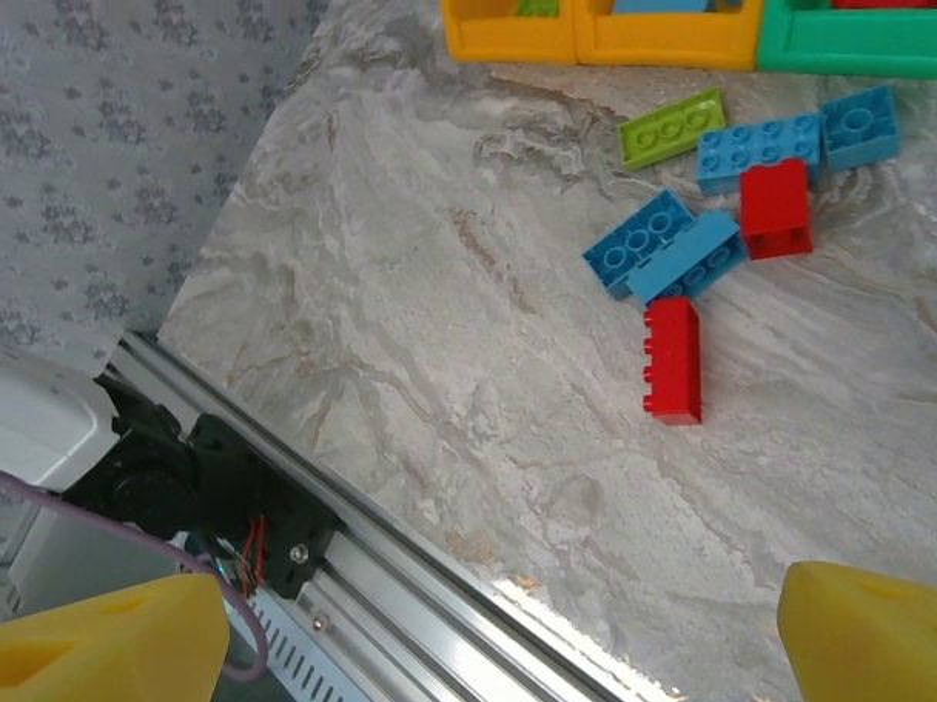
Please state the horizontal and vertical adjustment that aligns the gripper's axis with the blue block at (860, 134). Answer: 18.7 cm to the right, then 5.1 cm up
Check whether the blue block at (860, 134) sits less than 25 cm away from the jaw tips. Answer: no
